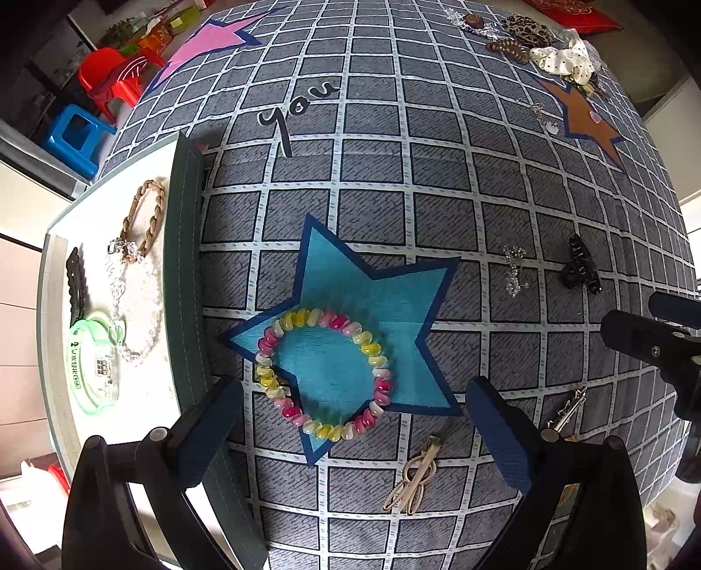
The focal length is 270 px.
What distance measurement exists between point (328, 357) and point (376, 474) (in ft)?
0.240

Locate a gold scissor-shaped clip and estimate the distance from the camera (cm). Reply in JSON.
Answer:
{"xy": [414, 478], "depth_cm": 12.3}

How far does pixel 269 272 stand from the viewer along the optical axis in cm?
14.4

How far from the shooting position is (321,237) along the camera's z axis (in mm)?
146

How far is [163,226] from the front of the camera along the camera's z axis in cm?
14.7

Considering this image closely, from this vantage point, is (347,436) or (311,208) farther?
(311,208)

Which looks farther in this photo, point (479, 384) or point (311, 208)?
point (311, 208)

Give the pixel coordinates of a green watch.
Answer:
(94, 364)

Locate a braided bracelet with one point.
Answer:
(145,215)

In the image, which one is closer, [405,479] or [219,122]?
[405,479]

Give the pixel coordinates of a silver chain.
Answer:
(514,270)

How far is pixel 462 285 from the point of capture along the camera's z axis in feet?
0.458

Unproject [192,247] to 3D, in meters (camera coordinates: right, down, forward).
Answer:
(-0.096, -0.031, 0.139)

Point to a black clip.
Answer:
(75,280)

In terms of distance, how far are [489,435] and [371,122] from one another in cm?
19.0

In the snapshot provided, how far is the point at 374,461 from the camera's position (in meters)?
0.129

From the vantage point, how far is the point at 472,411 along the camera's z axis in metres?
0.095

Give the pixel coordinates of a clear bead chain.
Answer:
[131, 302]

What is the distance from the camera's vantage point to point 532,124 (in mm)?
155

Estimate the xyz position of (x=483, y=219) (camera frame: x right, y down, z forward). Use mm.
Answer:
(78, -48, 144)

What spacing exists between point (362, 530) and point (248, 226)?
20.0cm

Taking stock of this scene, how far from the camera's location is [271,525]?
0.123 metres

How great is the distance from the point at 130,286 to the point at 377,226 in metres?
0.173
